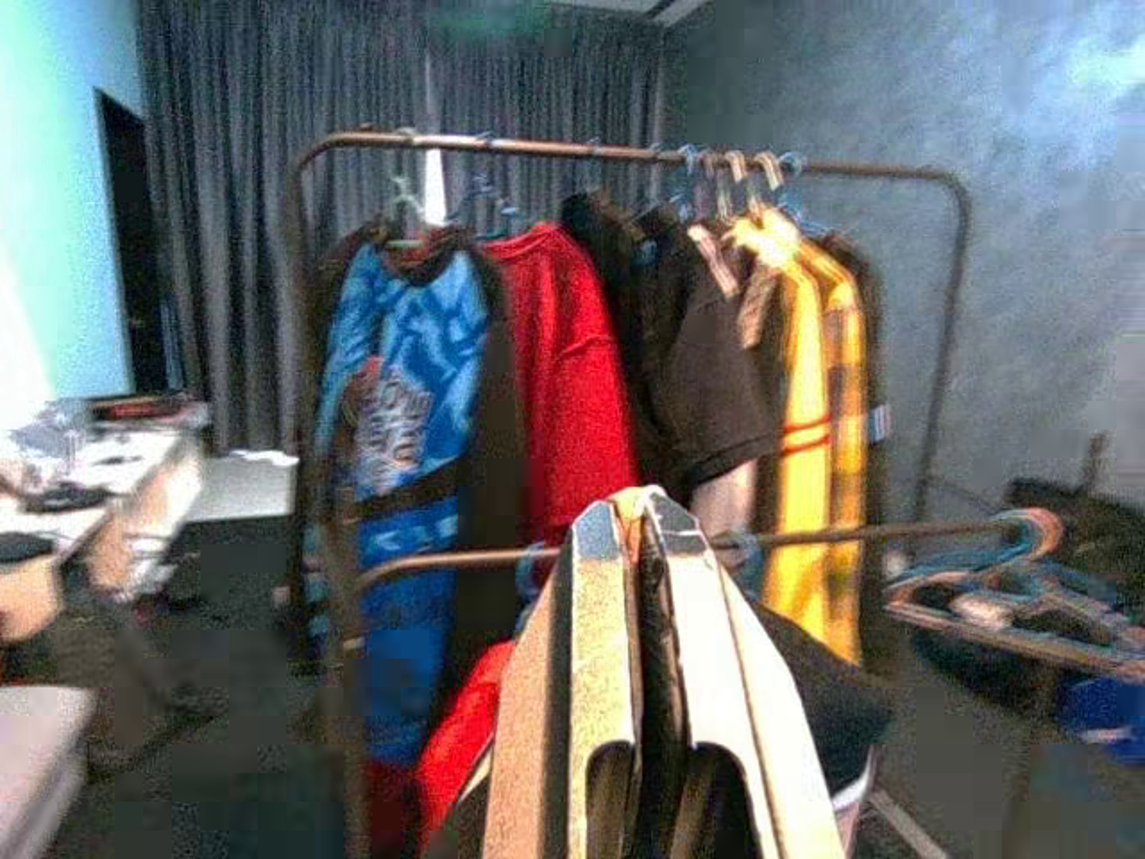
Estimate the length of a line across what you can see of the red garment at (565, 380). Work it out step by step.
Real size ≈ 11.6 cm
Endpoints: (519, 388), (622, 372)
Apparent size = √((622 − 519)² + (388 − 372)²) = 104 px
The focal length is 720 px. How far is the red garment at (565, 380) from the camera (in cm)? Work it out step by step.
Distance = focal length × real size ÷ apparent size = 720 × 11.6 ÷ 104 = 80.3 cm
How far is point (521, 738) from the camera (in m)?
0.071
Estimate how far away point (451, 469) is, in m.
0.783
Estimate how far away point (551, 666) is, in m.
0.075
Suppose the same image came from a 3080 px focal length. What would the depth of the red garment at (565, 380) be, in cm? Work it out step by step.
Distance = focal length × real size ÷ apparent size = 3080 × 11.6 ÷ 104 = 343.5 cm
